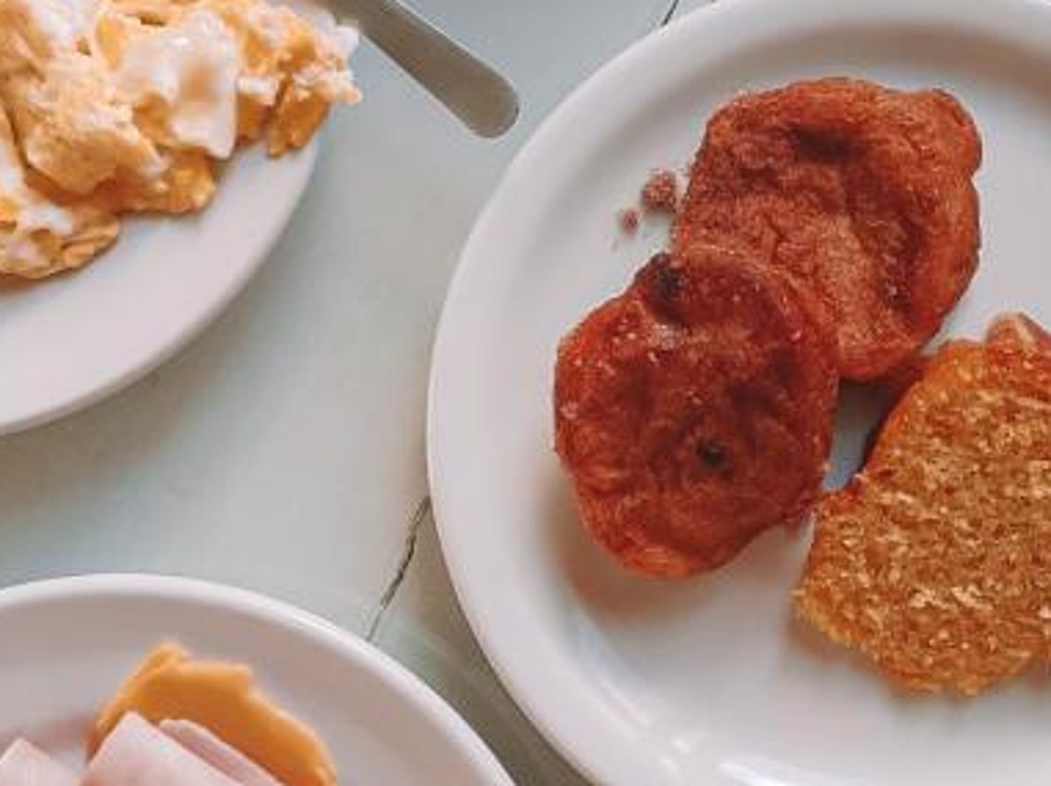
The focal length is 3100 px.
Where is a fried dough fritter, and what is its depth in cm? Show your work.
Pixel: (693, 412)
Endpoints: (638, 572), (746, 260)
Size in the image = √((746 − 638)² + (572 − 260)²) = 330 px
True size ≈ 7.4 cm
Depth = focal length × true size / size in the image = 3100 × 7.4 / 330 = 69.5 cm
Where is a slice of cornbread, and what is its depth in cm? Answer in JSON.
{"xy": [999, 519], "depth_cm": 71.0}
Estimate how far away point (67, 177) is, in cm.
70.8
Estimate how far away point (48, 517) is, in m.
0.742
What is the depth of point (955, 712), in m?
0.720
